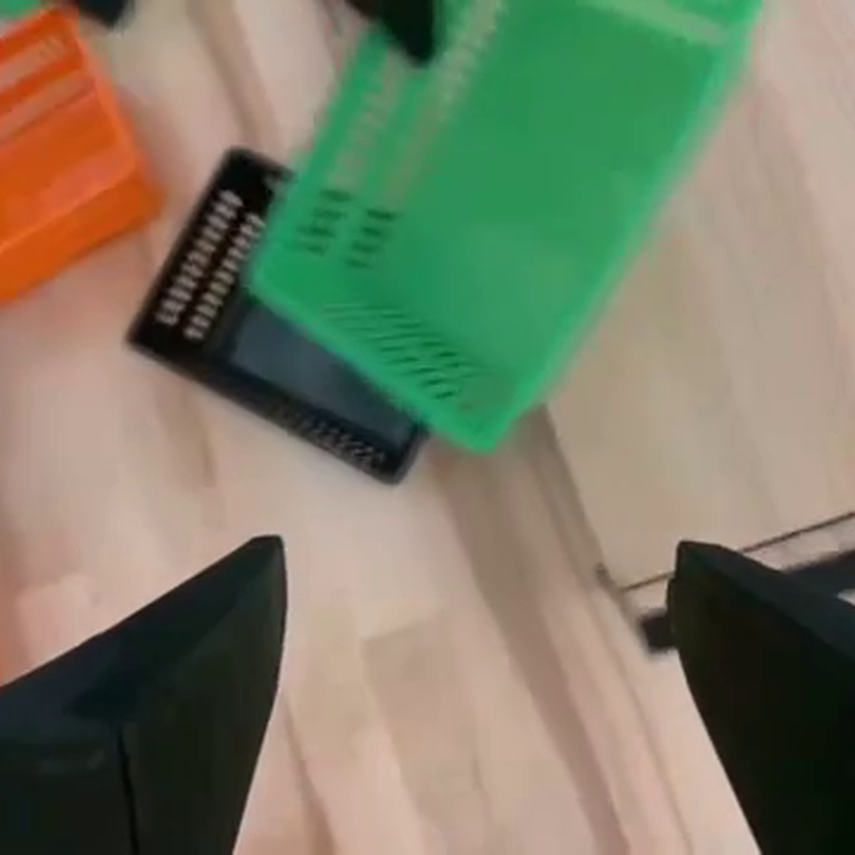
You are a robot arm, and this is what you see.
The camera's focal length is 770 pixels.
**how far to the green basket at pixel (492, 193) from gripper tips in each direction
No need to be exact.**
Shift 1 in right, 2 in up and 8 in forward.

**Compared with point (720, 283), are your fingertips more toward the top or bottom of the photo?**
The fingertips are nearer the bottom of the photo than point (720, 283).

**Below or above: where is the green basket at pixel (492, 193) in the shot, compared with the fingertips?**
The green basket at pixel (492, 193) appears above the fingertips in the shot.

